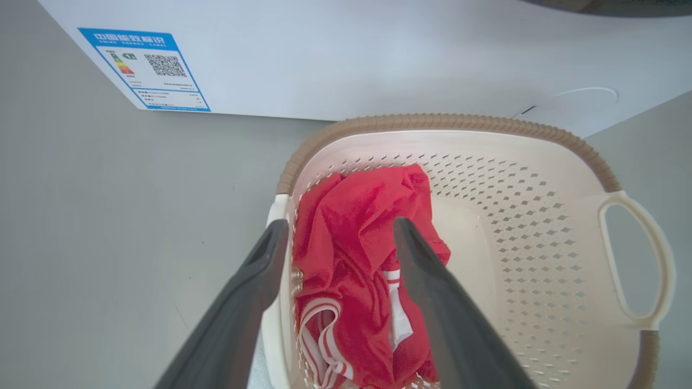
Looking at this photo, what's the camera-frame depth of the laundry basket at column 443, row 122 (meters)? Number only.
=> 0.203
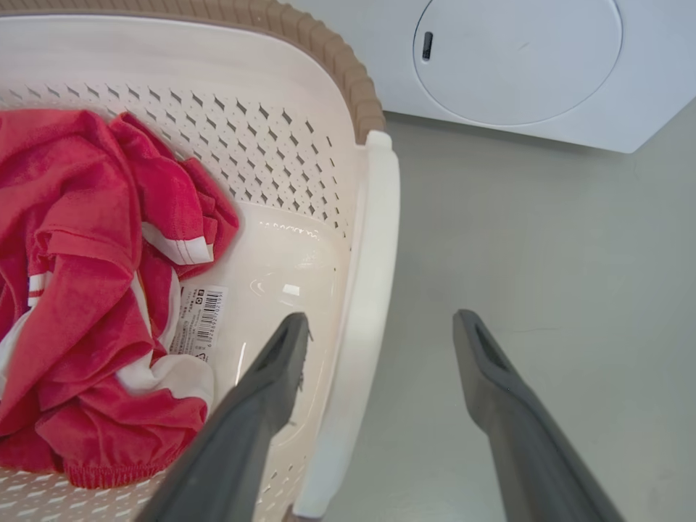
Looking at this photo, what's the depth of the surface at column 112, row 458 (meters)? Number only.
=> 0.174
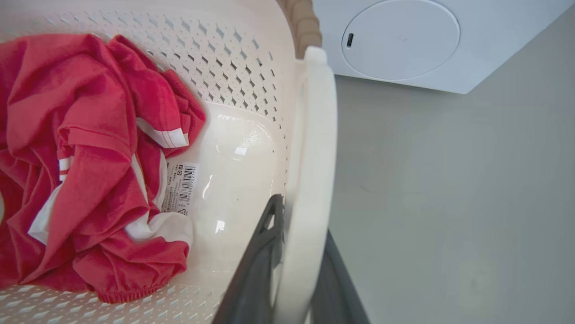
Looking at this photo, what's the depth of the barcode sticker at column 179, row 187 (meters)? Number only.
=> 0.204
